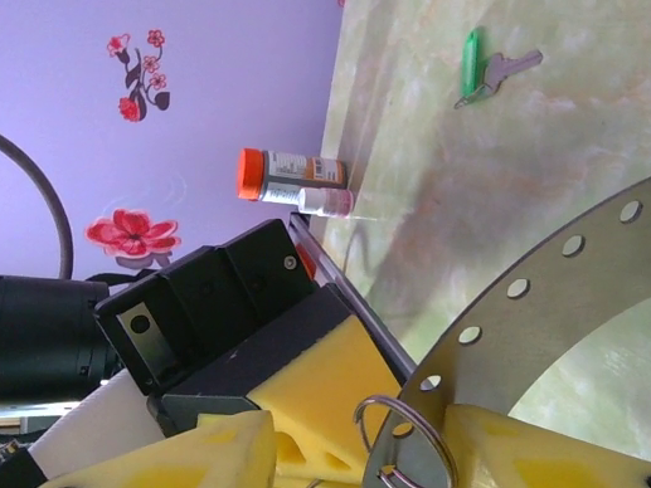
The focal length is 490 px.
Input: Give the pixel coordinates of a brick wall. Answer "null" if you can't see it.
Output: null
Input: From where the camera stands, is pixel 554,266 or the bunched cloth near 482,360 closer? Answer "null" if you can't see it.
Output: null
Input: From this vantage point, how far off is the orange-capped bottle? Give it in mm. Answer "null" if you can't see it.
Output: 495
